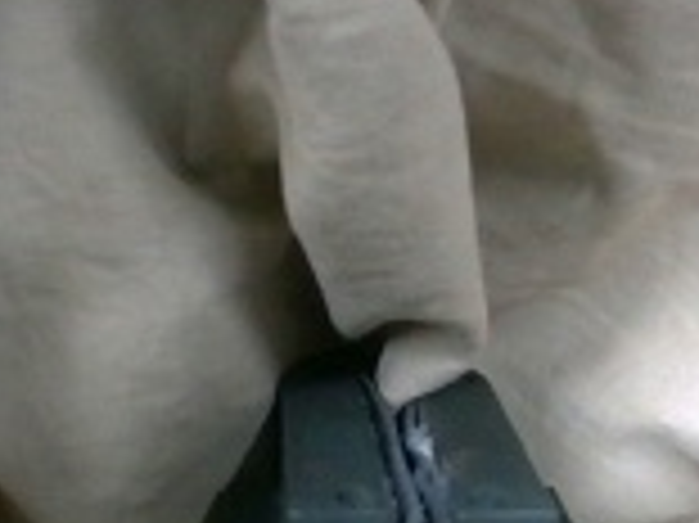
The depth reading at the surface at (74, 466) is 96 mm.
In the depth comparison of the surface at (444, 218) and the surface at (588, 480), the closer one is the surface at (444, 218).
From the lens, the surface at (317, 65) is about 81 mm away.
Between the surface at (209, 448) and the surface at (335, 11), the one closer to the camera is the surface at (335, 11).
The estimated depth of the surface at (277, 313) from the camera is 97 mm.
